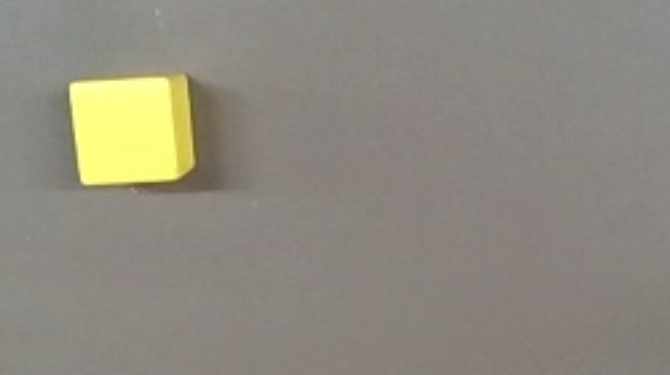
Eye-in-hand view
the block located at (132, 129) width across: 6 cm
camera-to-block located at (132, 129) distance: 50 cm
